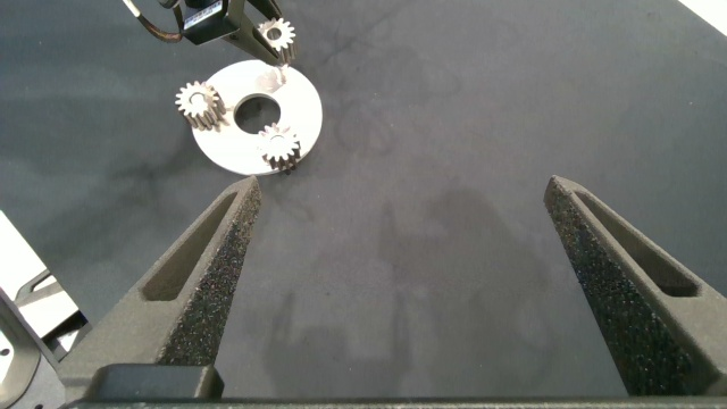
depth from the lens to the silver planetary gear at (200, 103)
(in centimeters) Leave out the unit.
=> 37.6
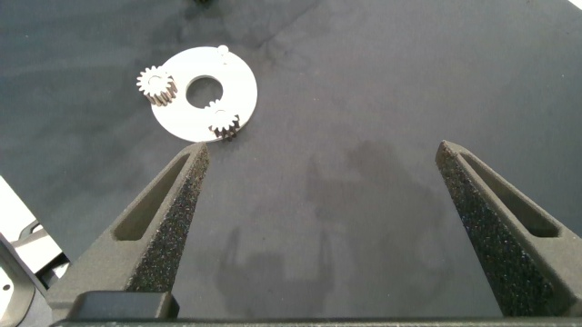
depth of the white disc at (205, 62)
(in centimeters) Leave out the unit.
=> 39.8
